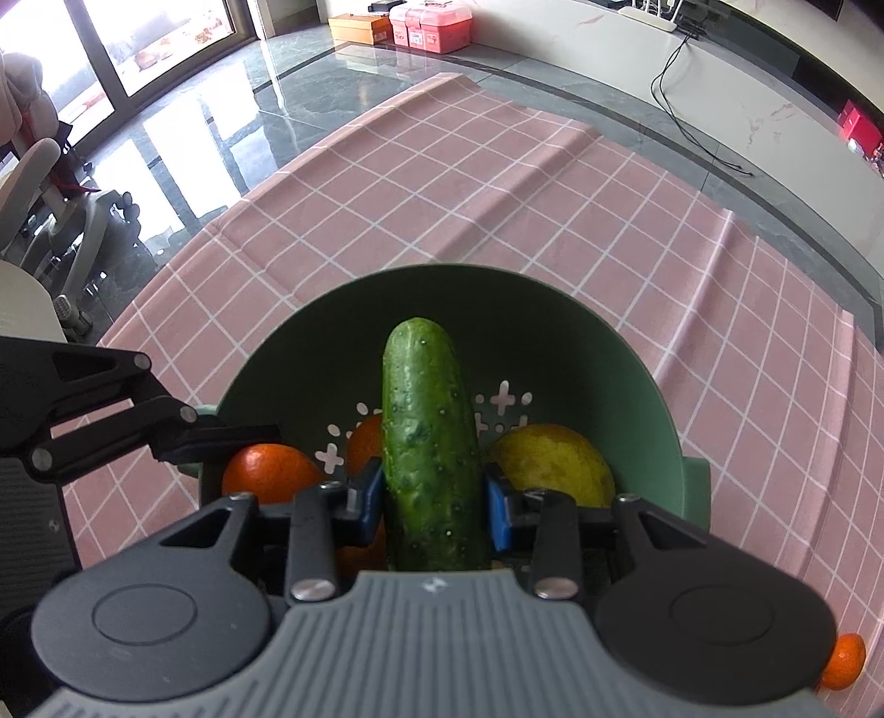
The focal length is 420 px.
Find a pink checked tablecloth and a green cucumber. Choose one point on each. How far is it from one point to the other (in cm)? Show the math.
Pink checked tablecloth: at (496, 181), depth ≈ 32.6 cm
Green cucumber: at (428, 430), depth ≈ 13.0 cm
Offset across the image ≈ 18.9 cm
Depth offset = 32.6 − 13.0 = 19.6 cm
Straight-line distance = √(offset across the image² + depth offset²) = √(18.9² + 19.6²) = 27.2 cm
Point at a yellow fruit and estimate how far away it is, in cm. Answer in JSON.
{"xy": [553, 463], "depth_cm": 16.8}
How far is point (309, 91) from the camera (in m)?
1.200
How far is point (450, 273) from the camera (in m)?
0.188
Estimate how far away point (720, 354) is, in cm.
25.3
